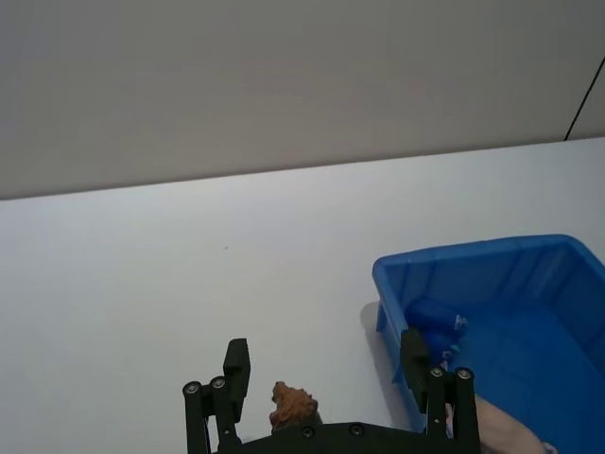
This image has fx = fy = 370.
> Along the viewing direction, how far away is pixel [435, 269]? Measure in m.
0.293 m
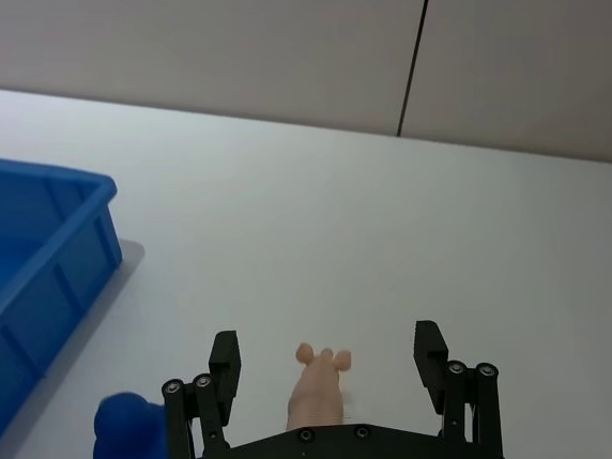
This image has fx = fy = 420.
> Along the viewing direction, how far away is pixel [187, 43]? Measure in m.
0.483 m
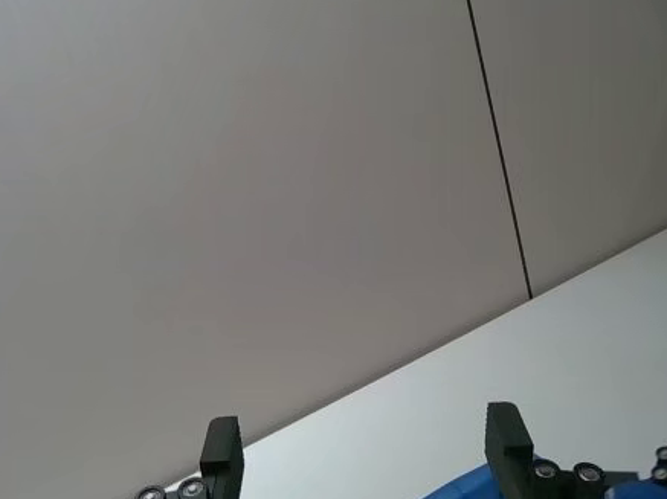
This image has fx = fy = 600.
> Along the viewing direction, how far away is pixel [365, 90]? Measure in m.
0.562 m
